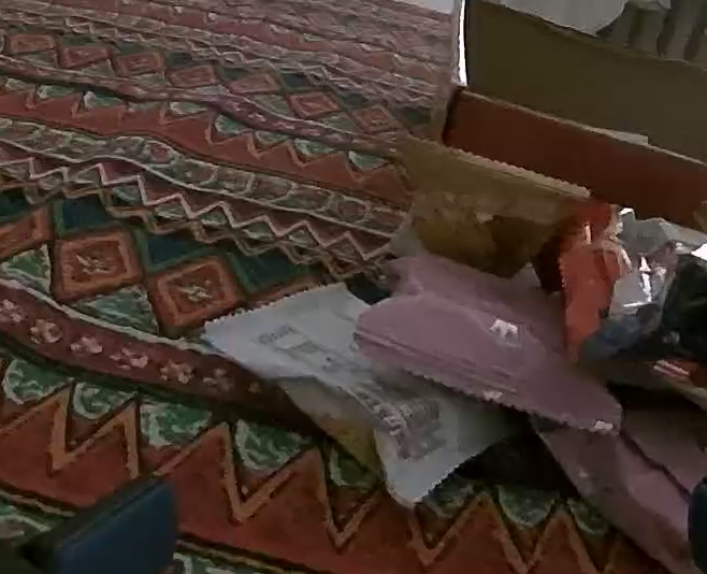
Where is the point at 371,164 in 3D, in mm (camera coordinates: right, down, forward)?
(8, -60, 391)

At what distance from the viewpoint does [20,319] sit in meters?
0.236

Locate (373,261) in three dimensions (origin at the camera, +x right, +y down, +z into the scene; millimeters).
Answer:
(8, -10, 314)

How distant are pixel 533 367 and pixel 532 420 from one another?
1.8cm

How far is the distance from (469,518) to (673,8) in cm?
121.6

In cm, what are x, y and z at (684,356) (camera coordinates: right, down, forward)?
(8.9, 1.9, 20.4)

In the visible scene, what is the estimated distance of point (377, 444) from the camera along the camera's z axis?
203 millimetres

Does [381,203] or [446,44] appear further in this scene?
[446,44]

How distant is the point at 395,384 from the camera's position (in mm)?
220

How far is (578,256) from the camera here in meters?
0.227

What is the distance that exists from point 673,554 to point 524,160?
0.158 metres

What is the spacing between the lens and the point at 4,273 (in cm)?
25.3

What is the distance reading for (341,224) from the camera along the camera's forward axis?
0.333m

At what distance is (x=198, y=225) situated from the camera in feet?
1.013

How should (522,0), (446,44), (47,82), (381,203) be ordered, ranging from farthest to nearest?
(522,0), (446,44), (47,82), (381,203)

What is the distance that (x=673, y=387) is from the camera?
0.685 ft

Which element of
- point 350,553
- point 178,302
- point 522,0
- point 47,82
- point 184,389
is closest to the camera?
point 350,553

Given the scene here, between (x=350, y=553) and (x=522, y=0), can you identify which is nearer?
(x=350, y=553)

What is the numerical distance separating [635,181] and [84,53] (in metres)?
0.327

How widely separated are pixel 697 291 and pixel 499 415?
6.6 cm

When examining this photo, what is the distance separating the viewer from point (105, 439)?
20.5 centimetres

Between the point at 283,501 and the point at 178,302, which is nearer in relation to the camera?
the point at 283,501

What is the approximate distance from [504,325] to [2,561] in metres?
0.164
